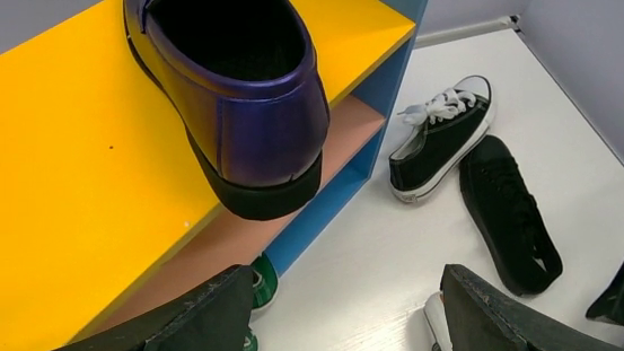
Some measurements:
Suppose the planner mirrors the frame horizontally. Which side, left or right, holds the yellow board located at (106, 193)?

right

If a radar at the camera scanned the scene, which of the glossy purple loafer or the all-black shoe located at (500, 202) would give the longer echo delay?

the all-black shoe

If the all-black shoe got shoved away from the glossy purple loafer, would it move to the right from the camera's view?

yes

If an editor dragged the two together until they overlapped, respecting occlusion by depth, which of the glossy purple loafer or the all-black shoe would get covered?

the all-black shoe

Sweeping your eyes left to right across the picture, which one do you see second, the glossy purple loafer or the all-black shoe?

the all-black shoe

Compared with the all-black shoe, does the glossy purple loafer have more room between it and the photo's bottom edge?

yes

